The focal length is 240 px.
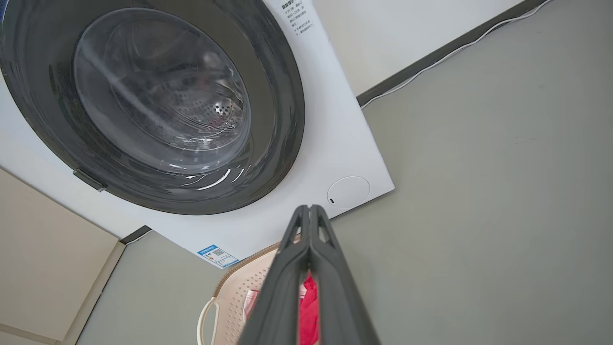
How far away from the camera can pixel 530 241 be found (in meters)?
0.398

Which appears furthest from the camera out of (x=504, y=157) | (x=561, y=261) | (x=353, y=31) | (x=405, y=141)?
(x=353, y=31)

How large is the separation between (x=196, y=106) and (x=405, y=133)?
0.609 m

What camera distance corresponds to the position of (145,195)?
0.532m

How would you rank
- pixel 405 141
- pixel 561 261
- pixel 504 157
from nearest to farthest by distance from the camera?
pixel 561 261
pixel 504 157
pixel 405 141

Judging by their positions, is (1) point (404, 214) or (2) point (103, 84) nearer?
(2) point (103, 84)

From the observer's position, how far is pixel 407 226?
550 millimetres

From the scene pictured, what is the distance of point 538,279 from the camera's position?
1.191 feet

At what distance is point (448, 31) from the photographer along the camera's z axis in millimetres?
902

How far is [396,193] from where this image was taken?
62.8 cm

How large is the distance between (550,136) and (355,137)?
1.375ft

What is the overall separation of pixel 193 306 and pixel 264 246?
33.6cm

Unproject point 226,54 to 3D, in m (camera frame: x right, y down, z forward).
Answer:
(-0.135, -0.232, 0.390)

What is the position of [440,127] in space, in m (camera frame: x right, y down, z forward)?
(0.392, -0.191, 0.681)

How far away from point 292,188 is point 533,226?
0.489 metres

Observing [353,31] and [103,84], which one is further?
[353,31]

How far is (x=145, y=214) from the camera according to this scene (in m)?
0.599

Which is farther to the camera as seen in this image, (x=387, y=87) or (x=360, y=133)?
(x=387, y=87)

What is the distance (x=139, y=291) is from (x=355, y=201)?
1081mm

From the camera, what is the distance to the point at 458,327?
38.3 centimetres

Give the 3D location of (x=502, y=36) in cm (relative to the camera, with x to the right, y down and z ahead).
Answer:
(67.6, -54.0, 77.6)

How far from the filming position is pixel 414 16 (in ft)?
2.848

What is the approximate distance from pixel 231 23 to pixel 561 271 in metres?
0.637
